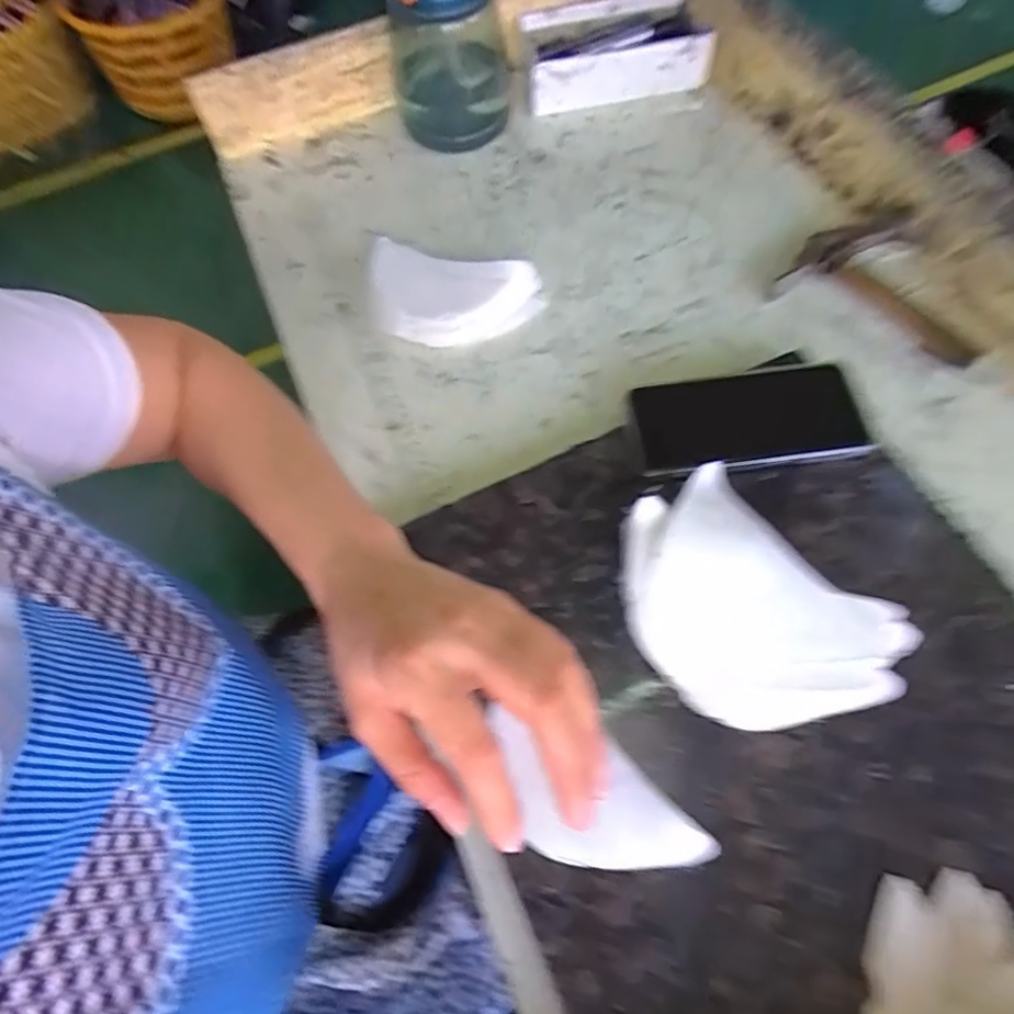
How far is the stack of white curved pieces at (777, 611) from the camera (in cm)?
37.3
